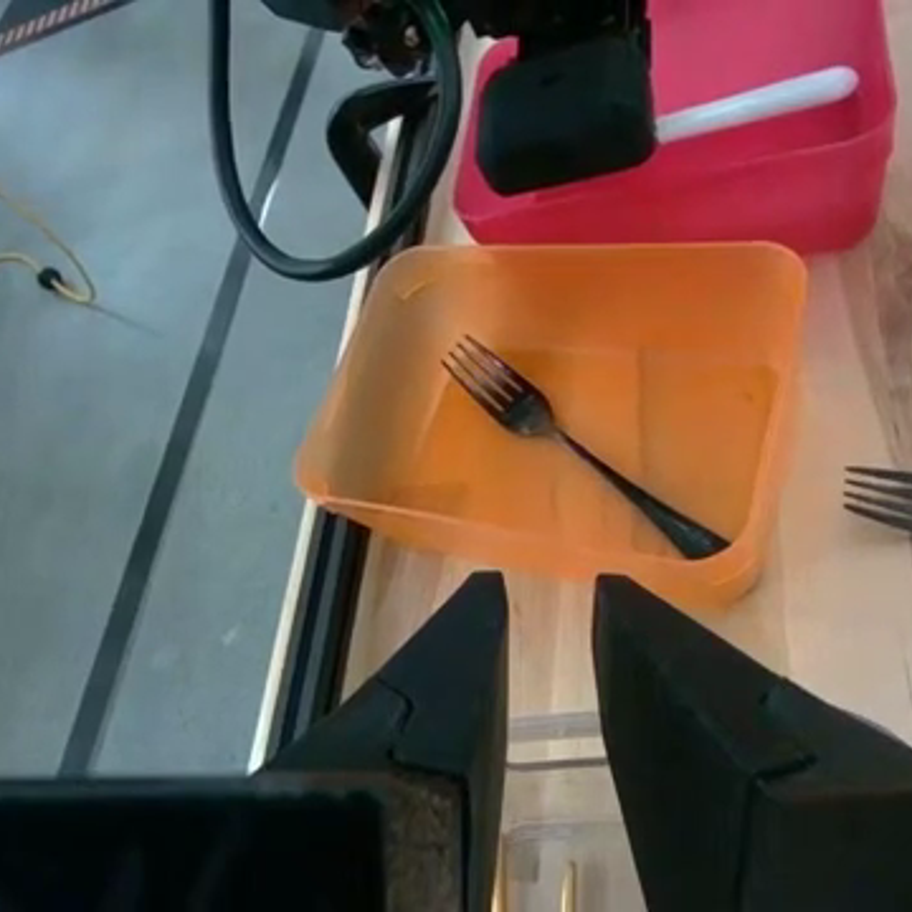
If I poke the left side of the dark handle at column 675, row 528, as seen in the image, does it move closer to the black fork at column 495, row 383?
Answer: no
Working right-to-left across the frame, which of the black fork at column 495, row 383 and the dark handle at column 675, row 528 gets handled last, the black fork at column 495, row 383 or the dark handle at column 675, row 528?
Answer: the black fork
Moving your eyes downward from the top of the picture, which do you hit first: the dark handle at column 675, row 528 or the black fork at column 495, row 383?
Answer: the black fork
